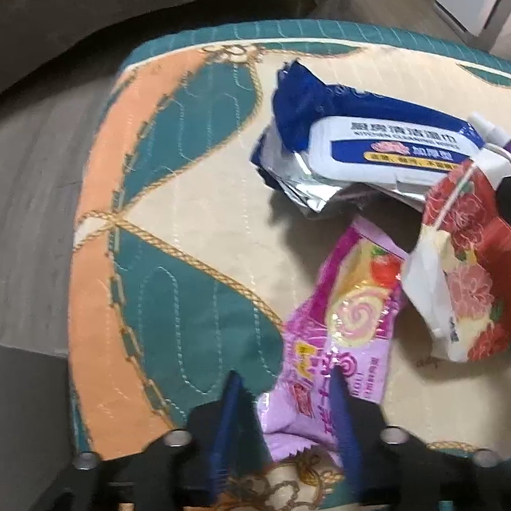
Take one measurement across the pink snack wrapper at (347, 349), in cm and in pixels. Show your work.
Real span ≈ 4.6 cm
Opposite edges: (285, 327), (387, 364)
Span in the image = sqrt((387 - 285)^2 + (364 - 327)^2) = 109 px
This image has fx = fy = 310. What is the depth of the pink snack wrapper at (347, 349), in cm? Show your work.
Depth = focal length * real span / span in the image = 310 * 4.6 / 109 = 13.1 cm
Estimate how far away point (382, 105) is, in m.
0.150
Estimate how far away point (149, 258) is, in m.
0.147
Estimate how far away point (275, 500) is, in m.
0.120
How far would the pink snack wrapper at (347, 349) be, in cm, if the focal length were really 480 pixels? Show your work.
Depth = focal length * real span / span in the image = 480 * 4.6 / 109 = 20.3 cm
